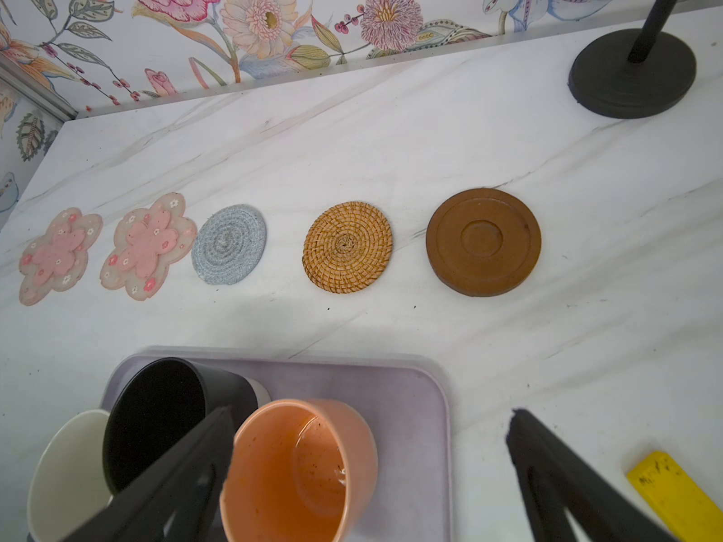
Operator: How much should the hand move in the plane perpendicular to the gripper's axis to point right at the peach-orange cup located at (300, 484)? (in cm)
Robot: Pointing the fingers straight at the peach-orange cup located at (300, 484) calls for a shift of 6.2 cm left and 19.1 cm down.
Operator: Under 50 cm from my fingertips to the brown wooden coaster located at (484, 241)? True or false?
Robot: true
